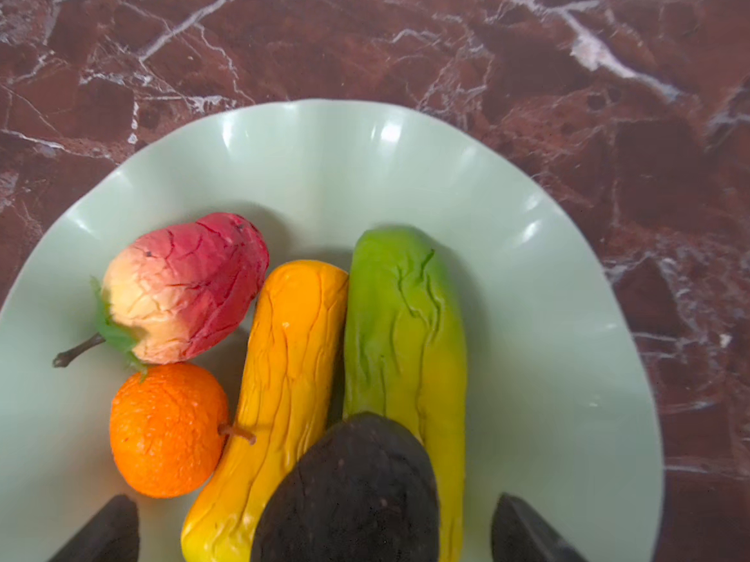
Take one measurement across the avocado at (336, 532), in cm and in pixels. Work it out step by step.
Physical span ≈ 5.2 cm
Opposite edges: (255, 532), (438, 532)
Apparent span = 438 − 255 = 183 px
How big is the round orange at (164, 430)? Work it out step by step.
Physical span ≈ 3.9 cm
Opposite edges: (110, 435), (220, 426)
Apparent span = √((220 − 110)² + (435 − 426)²) = 110 px
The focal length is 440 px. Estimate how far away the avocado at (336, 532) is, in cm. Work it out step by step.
Depth = focal length × physical span ÷ apparent span = 440 × 5.2 ÷ 183 = 12.5 cm
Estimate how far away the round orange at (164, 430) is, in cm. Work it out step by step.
Depth = focal length × physical span ÷ apparent span = 440 × 3.9 ÷ 110 = 15.6 cm
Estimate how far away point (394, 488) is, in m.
0.120
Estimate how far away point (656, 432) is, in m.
0.141
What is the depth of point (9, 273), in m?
0.233
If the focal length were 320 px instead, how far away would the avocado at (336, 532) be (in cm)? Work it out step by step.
Depth = focal length × physical span ÷ apparent span = 320 × 5.2 ÷ 183 = 9.1 cm
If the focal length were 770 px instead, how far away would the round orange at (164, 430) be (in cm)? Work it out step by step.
Depth = focal length × physical span ÷ apparent span = 770 × 3.9 ÷ 110 = 27.3 cm
